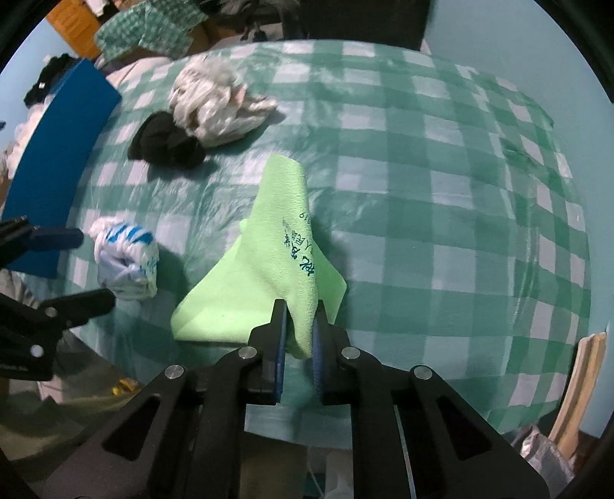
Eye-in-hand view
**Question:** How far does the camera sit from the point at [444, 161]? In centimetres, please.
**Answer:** Depth: 15.0 centimetres.

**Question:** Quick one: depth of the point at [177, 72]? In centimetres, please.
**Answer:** 22.8 centimetres or so.

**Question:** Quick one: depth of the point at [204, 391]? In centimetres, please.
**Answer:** I'd estimate 6.3 centimetres.

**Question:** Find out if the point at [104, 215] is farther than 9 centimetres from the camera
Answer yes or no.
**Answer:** Yes

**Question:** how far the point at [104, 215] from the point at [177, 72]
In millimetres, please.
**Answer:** Close to 216 millimetres.

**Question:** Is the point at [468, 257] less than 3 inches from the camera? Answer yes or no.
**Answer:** No

